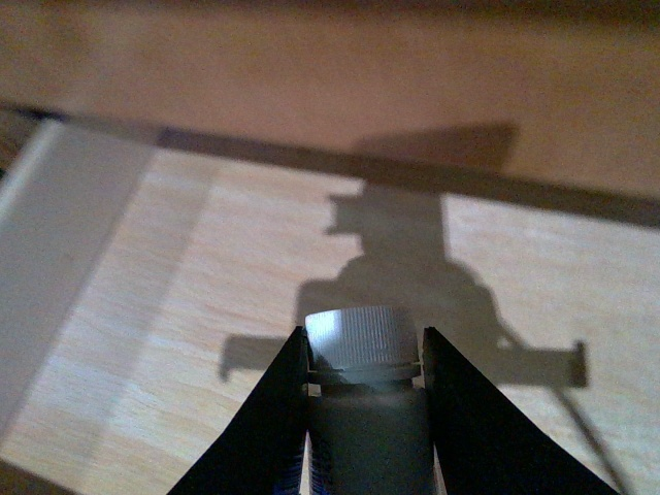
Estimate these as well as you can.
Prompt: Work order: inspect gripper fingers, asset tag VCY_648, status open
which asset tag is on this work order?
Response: The asset tag is VCY_648.

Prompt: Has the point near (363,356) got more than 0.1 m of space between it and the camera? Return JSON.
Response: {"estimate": false}

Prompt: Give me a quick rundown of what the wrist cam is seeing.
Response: Two black gripper fingers are around an upright item with a ridged, light-coloured cap, over a pale wood-look surface. A dark shadow of the gripper falls across that surface, with a brown wooden edge behind it. The image is dim and a bit blurry.

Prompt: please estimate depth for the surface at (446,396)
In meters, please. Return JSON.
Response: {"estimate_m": 0.082}

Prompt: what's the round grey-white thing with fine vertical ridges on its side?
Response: a ridged cap

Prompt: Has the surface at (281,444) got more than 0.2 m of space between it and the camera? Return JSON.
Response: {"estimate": false}

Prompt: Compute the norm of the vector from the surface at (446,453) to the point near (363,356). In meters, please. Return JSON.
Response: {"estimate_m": 0.026}

